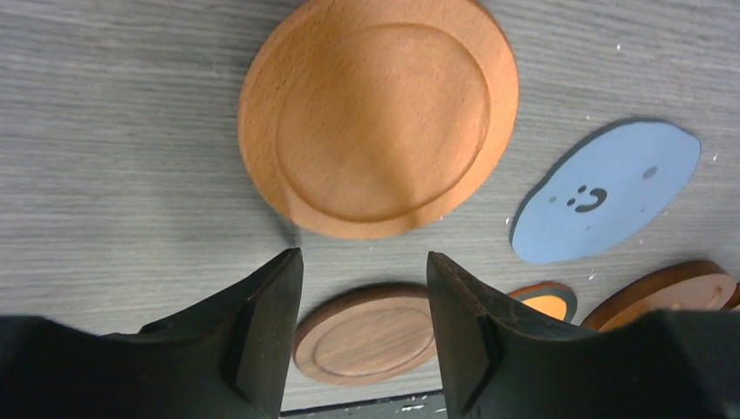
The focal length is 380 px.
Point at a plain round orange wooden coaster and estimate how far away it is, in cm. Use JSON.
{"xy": [379, 100], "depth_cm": 11.1}
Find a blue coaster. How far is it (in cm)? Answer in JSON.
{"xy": [623, 174], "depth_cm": 16.5}
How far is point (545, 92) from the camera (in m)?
0.131
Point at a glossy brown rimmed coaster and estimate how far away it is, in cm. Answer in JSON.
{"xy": [692, 285], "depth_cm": 24.1}
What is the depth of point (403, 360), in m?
0.227
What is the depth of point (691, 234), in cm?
21.9
